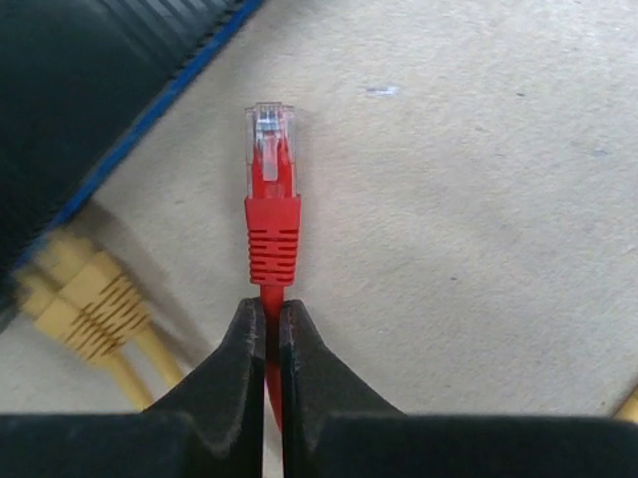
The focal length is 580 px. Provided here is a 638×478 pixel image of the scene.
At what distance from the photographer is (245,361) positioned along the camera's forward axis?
98 mm

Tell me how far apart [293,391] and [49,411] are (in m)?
0.133

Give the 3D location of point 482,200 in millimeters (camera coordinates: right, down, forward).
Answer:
(42, -10, 151)

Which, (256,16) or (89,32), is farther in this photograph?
(256,16)

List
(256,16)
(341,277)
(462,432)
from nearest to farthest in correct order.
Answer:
(462,432) → (256,16) → (341,277)

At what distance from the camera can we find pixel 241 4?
115 mm

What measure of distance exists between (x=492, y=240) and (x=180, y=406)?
0.102 metres

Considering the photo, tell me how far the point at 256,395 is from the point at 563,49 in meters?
0.110

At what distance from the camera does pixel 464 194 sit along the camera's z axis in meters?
0.151

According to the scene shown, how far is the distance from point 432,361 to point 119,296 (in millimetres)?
89

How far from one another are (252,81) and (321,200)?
3.5cm

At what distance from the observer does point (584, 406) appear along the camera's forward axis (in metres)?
0.168

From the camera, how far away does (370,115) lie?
146 mm

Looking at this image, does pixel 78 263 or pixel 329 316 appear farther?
pixel 329 316

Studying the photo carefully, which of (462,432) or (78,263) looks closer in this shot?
(462,432)

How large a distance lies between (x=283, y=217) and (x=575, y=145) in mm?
75

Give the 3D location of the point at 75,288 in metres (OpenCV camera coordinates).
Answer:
(-0.062, 0.013, 0.142)

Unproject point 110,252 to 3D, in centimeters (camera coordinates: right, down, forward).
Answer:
(-5.9, 0.4, 15.9)

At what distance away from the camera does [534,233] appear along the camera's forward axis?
153 mm

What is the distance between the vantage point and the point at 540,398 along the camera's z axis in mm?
168

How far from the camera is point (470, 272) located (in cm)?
15.7

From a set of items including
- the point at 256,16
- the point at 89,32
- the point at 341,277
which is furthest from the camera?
the point at 341,277

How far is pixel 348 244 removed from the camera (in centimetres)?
15.6
